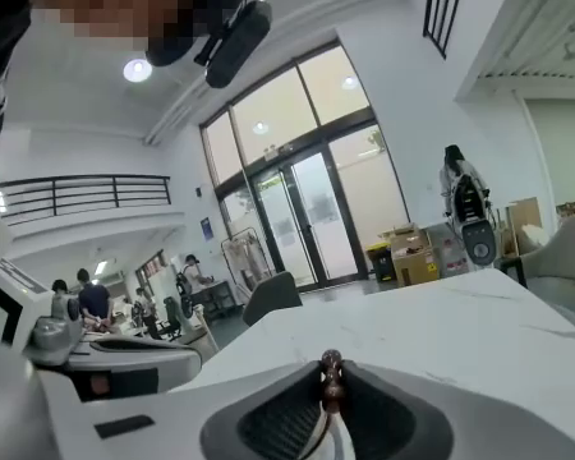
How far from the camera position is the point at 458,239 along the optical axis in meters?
1.575

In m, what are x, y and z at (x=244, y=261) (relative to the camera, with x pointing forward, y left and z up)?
(3.558, 0.792, -0.556)

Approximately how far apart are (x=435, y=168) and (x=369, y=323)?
8.988 ft

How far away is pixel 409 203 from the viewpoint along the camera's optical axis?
235.7cm

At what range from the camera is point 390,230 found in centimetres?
263.5

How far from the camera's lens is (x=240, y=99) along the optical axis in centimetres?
373.5

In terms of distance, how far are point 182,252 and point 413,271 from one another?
14.805 ft

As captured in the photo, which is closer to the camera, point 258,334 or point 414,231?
point 258,334

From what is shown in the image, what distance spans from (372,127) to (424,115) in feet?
2.576

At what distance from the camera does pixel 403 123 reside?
2.276 meters

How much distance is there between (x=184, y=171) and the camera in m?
4.050

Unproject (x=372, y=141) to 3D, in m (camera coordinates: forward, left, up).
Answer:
(2.670, -1.213, 1.394)

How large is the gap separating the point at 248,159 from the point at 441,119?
3.236 m

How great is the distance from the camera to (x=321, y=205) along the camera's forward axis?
3126 mm

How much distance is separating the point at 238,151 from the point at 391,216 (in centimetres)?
304.2

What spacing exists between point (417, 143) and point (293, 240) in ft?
8.135

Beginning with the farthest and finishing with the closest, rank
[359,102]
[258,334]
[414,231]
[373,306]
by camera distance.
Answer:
[359,102], [414,231], [258,334], [373,306]

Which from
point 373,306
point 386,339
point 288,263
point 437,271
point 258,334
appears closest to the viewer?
point 386,339

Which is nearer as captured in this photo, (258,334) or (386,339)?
(386,339)

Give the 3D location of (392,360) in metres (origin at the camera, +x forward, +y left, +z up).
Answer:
(0.197, -0.138, -0.178)

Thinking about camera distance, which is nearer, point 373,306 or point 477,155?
point 373,306

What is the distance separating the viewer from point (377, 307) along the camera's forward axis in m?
0.370

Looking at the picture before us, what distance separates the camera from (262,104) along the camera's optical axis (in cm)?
352.3
